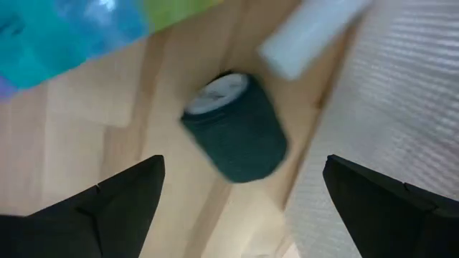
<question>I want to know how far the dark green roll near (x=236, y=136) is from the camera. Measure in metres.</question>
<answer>roughly 0.122 metres</answer>
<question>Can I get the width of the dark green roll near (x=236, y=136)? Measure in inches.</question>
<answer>roughly 2.5 inches</answer>
